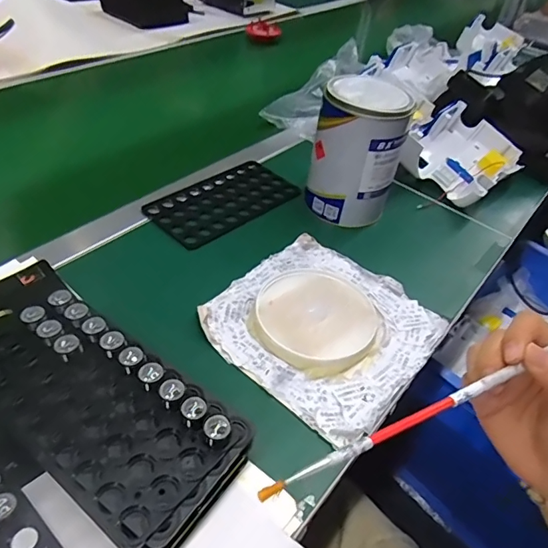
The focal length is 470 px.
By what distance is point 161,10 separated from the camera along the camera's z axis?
1108mm

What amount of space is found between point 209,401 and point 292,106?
57.6 centimetres

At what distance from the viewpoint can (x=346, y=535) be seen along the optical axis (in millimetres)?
507

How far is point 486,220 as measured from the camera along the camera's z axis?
64.1 centimetres

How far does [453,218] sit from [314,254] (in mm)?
232

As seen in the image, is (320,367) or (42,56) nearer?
(320,367)

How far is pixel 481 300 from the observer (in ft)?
2.810

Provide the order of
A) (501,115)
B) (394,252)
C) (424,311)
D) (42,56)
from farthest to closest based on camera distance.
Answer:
(42,56) > (501,115) > (394,252) > (424,311)

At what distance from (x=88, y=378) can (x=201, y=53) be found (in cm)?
152.6

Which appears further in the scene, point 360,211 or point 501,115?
point 501,115

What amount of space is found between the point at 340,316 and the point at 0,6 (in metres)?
1.031

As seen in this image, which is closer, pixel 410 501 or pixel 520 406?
pixel 520 406

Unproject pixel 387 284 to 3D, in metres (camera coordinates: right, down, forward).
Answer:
(0.126, 0.011, 0.523)

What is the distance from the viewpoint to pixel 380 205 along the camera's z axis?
601mm

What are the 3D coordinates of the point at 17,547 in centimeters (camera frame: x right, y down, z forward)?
(-16.5, 17.5, 30.2)

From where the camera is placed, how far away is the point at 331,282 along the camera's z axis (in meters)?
0.492

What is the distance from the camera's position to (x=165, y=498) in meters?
0.295

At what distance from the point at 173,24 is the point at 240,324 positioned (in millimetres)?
955

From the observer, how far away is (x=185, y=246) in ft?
1.780

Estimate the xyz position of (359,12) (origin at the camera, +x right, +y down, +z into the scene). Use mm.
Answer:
(277, -847, 1527)

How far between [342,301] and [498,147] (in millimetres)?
456

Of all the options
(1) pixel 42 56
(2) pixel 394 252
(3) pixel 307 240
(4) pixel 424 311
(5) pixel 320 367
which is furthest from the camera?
(1) pixel 42 56

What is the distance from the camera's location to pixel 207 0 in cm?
127.0
